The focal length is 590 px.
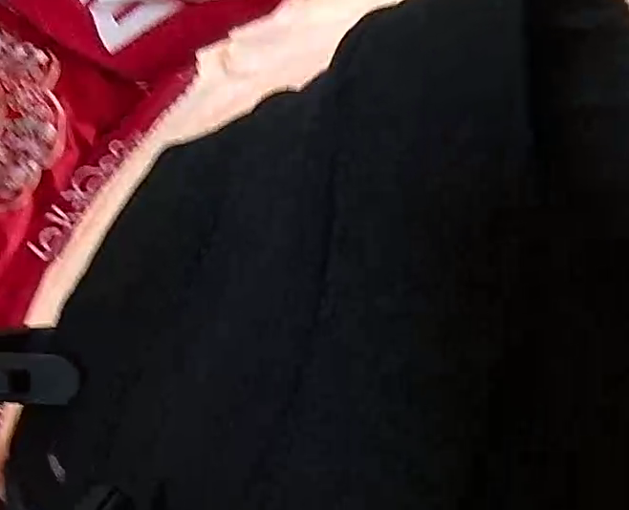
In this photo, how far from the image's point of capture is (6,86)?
0.72 m

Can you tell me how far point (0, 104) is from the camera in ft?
2.33

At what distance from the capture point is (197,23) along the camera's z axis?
658mm

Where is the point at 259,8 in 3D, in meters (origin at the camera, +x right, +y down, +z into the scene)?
(-0.064, -0.270, 0.601)

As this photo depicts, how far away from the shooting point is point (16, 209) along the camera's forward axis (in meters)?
0.70

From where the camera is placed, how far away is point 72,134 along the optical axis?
743mm

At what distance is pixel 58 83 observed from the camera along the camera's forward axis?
0.74m

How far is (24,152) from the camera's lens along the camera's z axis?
717mm

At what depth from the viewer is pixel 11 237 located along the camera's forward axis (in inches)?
27.45
